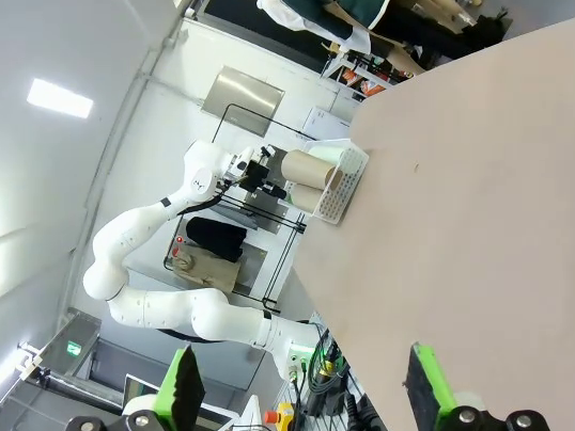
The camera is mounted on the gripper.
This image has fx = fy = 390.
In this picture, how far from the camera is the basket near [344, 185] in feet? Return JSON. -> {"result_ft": 3.1}
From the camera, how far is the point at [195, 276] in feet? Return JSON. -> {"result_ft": 13.3}
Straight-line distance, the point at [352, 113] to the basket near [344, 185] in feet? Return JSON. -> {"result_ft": 11.9}
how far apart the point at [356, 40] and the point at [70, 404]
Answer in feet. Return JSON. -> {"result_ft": 13.9}
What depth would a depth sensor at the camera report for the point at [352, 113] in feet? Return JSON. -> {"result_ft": 14.3}
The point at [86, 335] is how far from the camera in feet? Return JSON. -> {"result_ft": 14.1}
